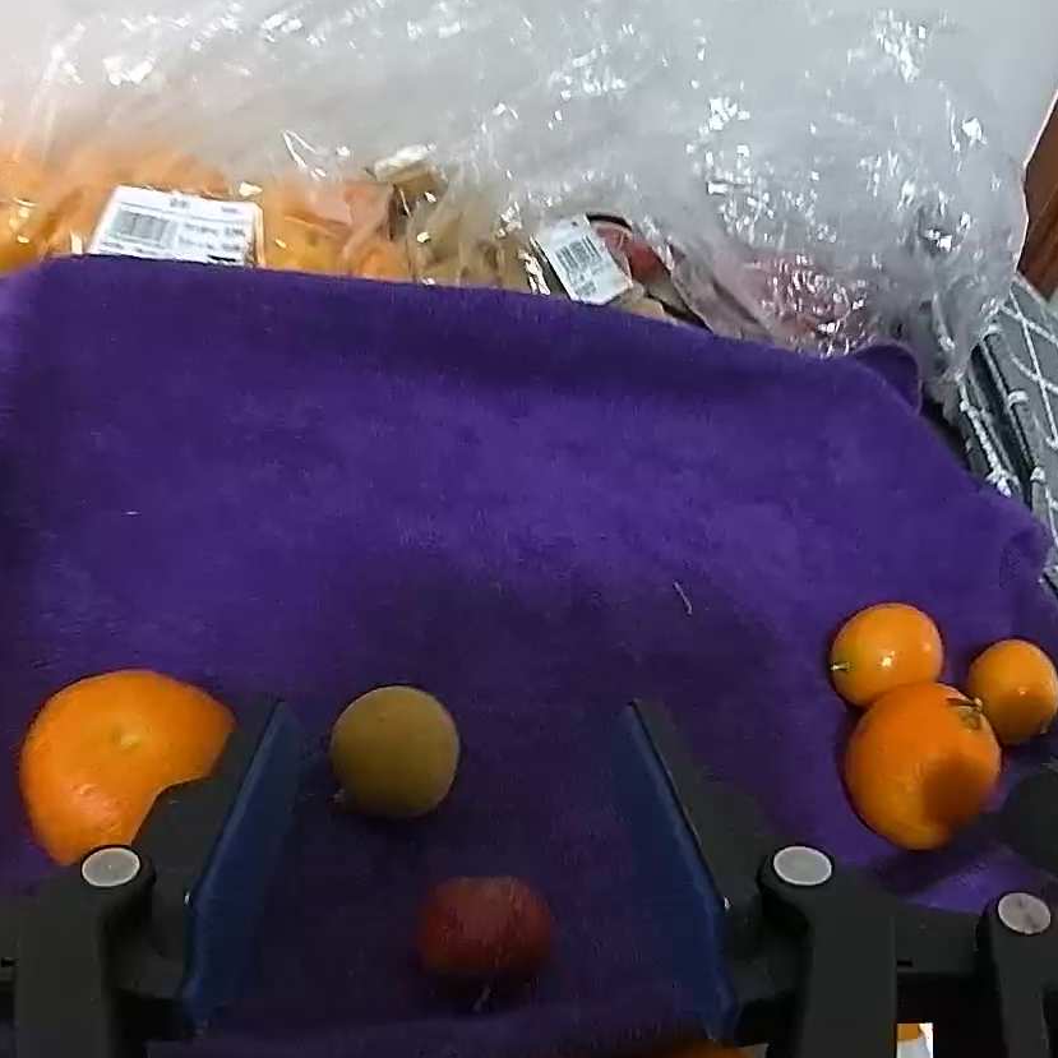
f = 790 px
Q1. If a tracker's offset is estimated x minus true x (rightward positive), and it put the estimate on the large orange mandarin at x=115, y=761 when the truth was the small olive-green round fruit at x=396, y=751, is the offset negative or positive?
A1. negative

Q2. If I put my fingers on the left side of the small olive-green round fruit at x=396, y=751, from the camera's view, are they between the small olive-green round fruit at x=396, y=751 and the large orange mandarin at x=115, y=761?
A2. yes

